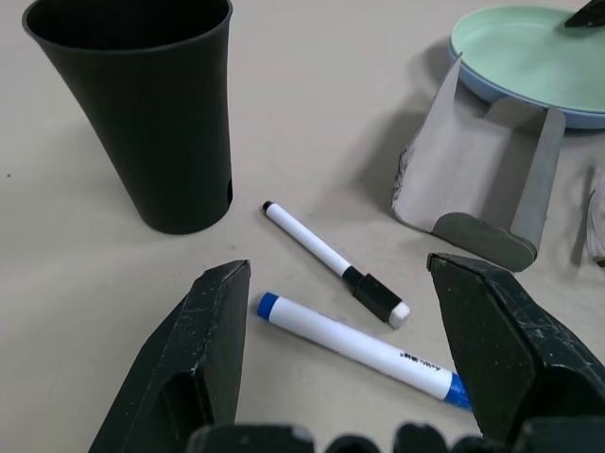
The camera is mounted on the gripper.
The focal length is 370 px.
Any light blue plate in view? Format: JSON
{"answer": true}

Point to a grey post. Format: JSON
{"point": null}

